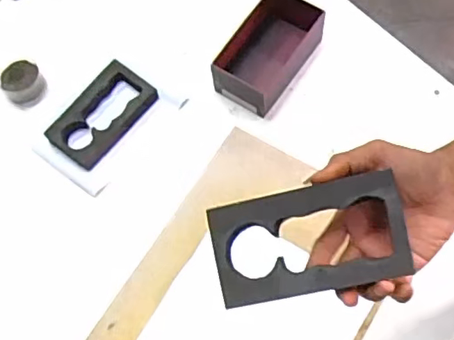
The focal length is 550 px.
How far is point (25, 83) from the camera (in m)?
0.78
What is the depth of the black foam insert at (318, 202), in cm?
41.6
